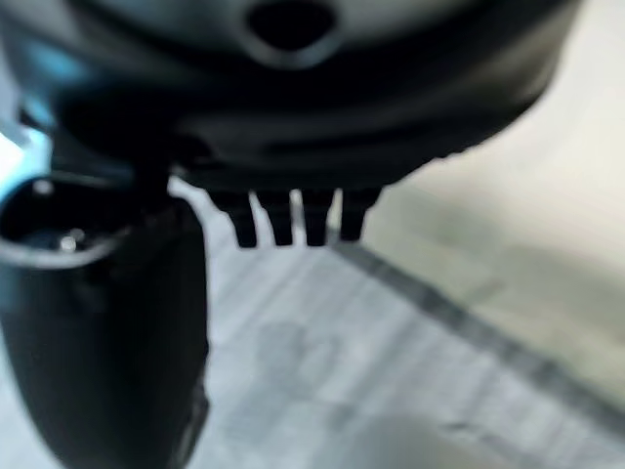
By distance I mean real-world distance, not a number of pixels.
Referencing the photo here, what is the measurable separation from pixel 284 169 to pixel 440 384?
587mm

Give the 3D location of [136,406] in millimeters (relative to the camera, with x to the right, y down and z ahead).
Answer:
(-41, 38, 69)

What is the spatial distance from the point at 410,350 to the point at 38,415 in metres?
0.586

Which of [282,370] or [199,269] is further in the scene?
[282,370]

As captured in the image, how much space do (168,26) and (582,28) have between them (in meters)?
0.339

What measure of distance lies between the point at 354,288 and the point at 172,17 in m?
0.625

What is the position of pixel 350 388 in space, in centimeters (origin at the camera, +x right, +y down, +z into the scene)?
(7.4, 27.8, 56.8)

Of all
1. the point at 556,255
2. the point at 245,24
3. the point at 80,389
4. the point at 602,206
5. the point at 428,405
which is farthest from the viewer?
the point at 428,405

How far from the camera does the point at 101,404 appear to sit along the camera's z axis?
6.4 cm

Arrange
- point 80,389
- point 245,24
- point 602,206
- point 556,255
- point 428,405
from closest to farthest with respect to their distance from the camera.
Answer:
point 245,24
point 80,389
point 602,206
point 556,255
point 428,405

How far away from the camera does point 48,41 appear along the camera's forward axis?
40 millimetres

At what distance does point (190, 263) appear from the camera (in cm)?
7.5

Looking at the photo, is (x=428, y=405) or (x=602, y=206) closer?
(x=602, y=206)

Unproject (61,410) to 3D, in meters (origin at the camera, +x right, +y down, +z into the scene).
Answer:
(-0.053, 0.035, 0.061)

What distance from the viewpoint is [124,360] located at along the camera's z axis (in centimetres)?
6.3

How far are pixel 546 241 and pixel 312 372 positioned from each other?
470 mm

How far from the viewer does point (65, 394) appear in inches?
2.37

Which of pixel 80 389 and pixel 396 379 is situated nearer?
pixel 80 389

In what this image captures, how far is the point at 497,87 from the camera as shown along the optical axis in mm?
49

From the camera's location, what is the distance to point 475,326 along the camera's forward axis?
55.1cm

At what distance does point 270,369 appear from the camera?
2.055 feet

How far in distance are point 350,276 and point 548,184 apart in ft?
1.474

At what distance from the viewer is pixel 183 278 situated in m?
0.073
